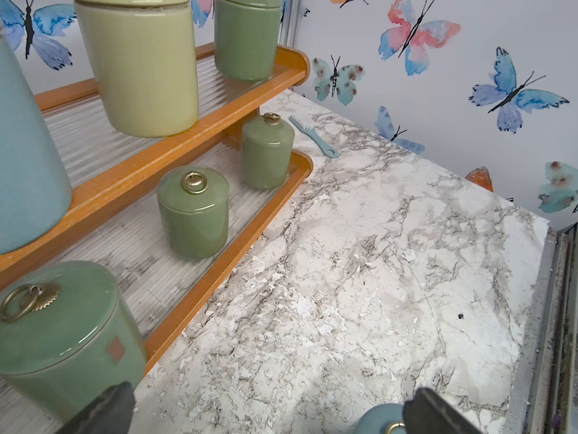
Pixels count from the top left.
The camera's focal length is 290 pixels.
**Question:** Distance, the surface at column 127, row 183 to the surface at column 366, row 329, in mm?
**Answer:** 279 mm or so.

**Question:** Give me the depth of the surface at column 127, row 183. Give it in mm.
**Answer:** Approximately 192 mm.

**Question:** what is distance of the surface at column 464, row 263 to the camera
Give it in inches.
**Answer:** Close to 17.4 in.

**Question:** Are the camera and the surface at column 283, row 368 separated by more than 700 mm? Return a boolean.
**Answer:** false

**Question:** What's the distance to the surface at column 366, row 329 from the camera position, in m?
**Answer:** Its depth is about 0.330 m.

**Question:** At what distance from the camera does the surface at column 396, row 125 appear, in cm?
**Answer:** Close to 73.8 cm.

